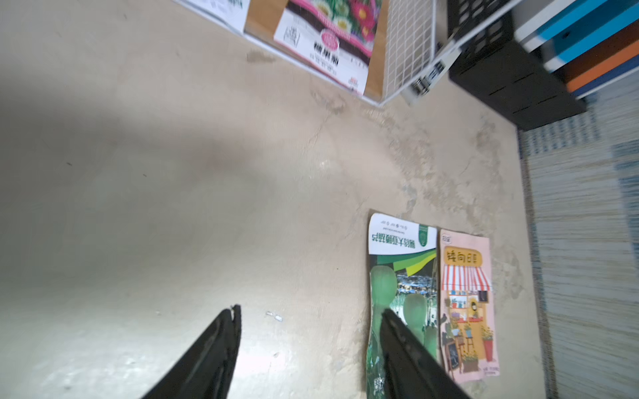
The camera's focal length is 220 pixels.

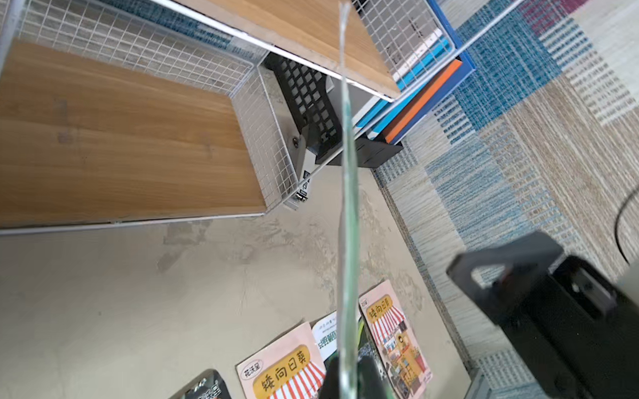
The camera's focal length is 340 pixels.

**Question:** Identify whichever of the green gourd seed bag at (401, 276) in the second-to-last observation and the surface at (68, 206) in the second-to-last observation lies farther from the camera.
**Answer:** The green gourd seed bag at (401, 276) in the second-to-last observation

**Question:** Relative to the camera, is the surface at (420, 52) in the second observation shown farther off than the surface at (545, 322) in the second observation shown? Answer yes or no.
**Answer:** Yes

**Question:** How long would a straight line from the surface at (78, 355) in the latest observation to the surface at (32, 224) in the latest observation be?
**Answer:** 10.7cm

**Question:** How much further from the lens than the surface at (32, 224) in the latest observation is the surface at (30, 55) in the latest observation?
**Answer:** 5.5cm

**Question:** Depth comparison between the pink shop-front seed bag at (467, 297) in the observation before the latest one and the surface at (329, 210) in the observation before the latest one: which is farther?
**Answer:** The pink shop-front seed bag at (467, 297) in the observation before the latest one

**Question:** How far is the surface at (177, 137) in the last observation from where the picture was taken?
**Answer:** 43.9cm

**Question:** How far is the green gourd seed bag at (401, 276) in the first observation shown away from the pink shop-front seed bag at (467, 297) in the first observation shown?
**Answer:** 12.4cm

